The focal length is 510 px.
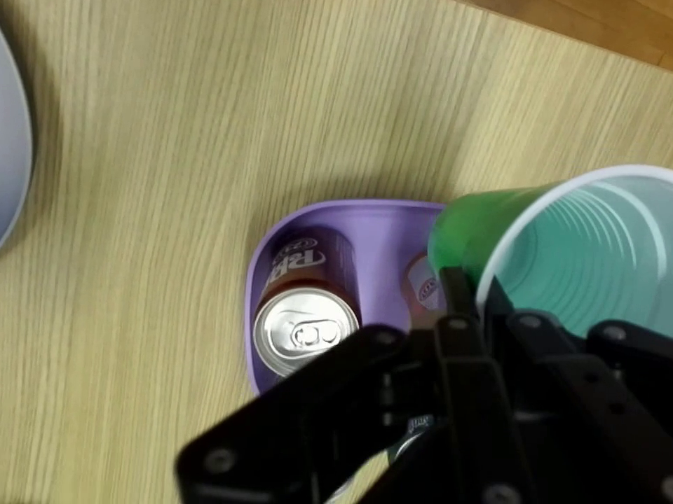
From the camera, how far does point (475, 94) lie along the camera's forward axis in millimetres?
330

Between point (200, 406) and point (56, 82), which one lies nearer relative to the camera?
point (56, 82)

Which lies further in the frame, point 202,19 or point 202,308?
point 202,308

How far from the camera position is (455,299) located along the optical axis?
0.143 m

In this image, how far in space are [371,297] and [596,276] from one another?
0.191 m

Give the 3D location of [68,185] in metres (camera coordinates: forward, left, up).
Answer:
(0.348, 0.174, 0.043)

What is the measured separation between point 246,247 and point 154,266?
65 millimetres

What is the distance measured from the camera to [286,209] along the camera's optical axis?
356mm

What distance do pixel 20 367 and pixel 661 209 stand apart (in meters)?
0.420

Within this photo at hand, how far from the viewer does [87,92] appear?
0.329 m

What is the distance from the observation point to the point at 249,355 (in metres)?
0.379

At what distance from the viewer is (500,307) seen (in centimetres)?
13.8

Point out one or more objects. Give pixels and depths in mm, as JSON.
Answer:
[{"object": "purple tray", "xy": [390, 231], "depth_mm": 360}, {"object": "Dr Pepper can", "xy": [307, 302], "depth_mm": 261}, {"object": "green cup", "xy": [628, 260], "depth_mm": 191}]

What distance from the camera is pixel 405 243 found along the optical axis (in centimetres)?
36.4

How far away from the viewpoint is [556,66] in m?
0.325

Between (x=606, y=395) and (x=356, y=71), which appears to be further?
(x=356, y=71)

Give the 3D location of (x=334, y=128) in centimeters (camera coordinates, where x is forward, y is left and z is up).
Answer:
(33.7, 0.1, 8.1)

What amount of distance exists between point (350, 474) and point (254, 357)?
0.896 feet
